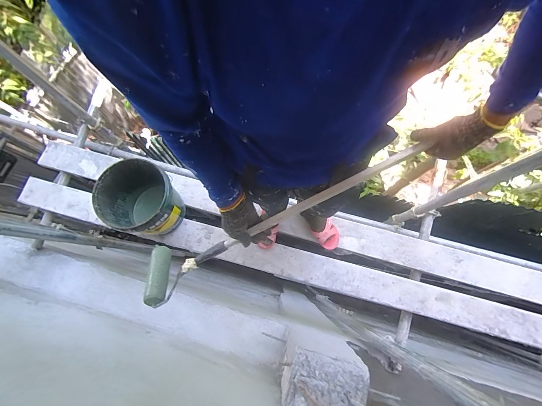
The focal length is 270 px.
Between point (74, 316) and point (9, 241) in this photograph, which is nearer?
point (74, 316)

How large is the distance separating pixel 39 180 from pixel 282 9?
1863mm

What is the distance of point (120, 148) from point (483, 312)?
7.705 feet

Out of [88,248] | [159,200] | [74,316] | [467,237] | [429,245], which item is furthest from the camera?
[467,237]

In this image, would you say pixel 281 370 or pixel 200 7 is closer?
pixel 200 7

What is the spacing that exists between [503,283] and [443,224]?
113.7 cm

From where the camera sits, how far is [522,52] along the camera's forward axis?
42.0 centimetres

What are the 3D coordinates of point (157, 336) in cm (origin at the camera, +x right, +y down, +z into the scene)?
(-52.2, 61.7, 124.9)

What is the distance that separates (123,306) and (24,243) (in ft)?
2.21

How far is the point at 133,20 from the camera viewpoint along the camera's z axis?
183mm

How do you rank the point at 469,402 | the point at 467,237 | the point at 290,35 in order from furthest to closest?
1. the point at 467,237
2. the point at 469,402
3. the point at 290,35

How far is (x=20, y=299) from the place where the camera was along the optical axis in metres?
1.17

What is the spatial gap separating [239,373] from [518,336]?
131.2 cm

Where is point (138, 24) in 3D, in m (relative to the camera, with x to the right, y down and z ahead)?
(-0.090, -0.122, 0.185)

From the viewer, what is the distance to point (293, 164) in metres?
0.47

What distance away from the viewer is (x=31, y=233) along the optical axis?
1192 millimetres

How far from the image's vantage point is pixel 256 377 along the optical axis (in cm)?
122.9

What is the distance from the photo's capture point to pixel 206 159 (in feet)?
1.68

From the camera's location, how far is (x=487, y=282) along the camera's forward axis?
52.64 inches

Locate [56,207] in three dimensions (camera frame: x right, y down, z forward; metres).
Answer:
(-1.152, 0.025, 1.455)

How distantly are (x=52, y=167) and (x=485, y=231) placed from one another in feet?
10.19

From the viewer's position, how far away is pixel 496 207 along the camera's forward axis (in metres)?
2.22
